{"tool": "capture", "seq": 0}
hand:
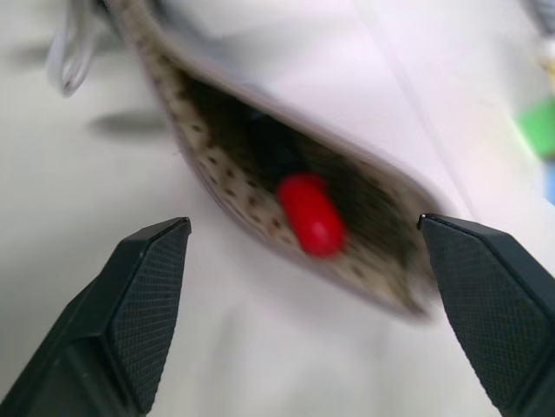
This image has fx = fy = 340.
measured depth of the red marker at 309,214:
0.176 m
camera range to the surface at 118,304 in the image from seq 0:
0.060 m
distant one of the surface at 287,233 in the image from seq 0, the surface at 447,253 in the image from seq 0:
the surface at 287,233 in the image from seq 0
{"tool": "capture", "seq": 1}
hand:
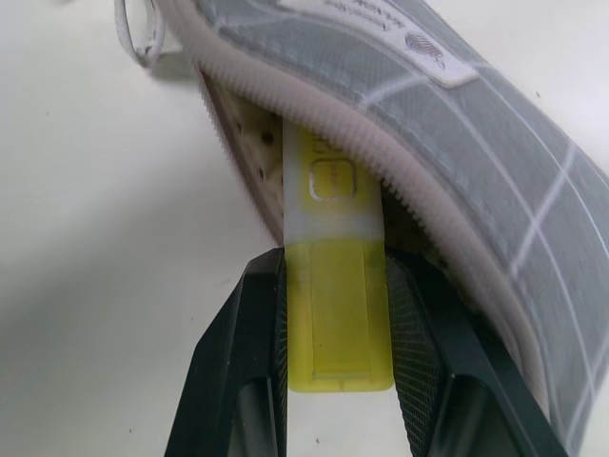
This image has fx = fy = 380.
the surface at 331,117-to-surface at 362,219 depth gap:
0.021 m
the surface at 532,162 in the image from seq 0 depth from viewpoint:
0.376 m
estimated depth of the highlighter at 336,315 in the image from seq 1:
0.084 m
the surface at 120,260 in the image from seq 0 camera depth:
0.069 m
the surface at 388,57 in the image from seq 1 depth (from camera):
0.080 m
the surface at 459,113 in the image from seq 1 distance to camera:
0.083 m
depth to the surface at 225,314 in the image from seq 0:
0.178 m
